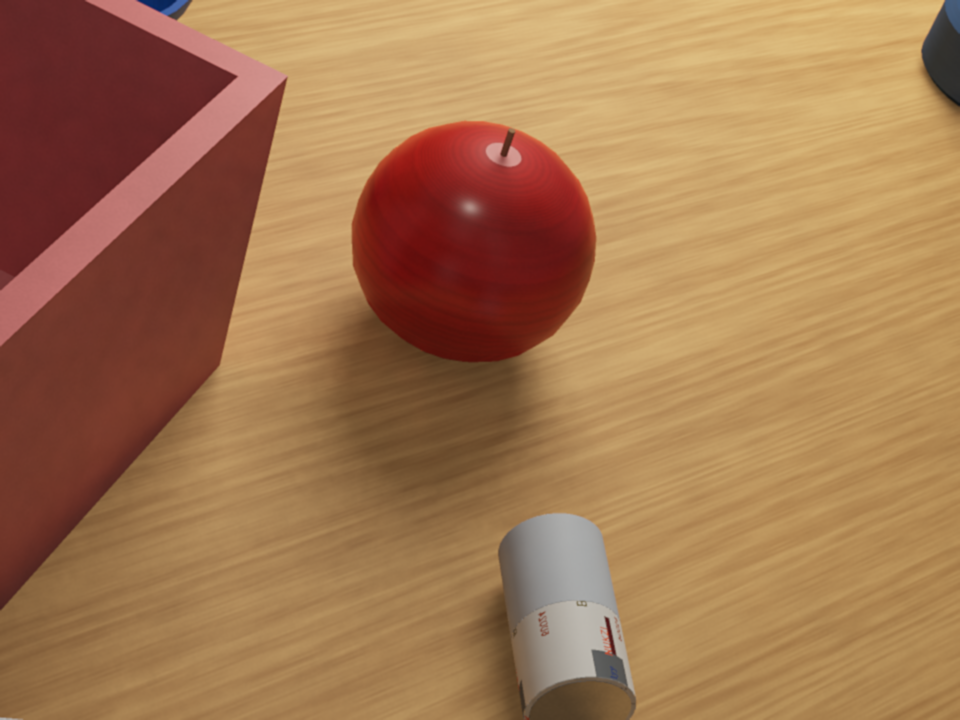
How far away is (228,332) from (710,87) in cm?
29.0

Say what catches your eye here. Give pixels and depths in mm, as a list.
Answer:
- battery [564, 621]: 535 mm

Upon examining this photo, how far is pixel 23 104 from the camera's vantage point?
57.2cm

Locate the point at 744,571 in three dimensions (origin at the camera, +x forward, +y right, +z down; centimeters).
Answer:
(61.3, 8.8, 7.0)

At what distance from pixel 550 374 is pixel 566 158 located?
0.130 meters

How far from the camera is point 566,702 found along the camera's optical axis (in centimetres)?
52.9

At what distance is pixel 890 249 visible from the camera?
2.519 ft

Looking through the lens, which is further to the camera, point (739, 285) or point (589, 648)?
point (739, 285)

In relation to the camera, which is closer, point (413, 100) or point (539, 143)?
point (539, 143)

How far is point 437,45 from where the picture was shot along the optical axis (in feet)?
2.584

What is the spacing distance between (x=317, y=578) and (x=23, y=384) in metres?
0.137

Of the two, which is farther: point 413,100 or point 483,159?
point 413,100

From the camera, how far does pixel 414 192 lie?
603mm

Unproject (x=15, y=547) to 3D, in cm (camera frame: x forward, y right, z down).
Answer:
(51.1, -12.8, 5.2)

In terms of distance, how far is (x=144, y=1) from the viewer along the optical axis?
2.412 ft

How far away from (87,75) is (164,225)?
8.0cm

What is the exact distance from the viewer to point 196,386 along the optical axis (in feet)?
1.980

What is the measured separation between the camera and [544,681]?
1.721 ft
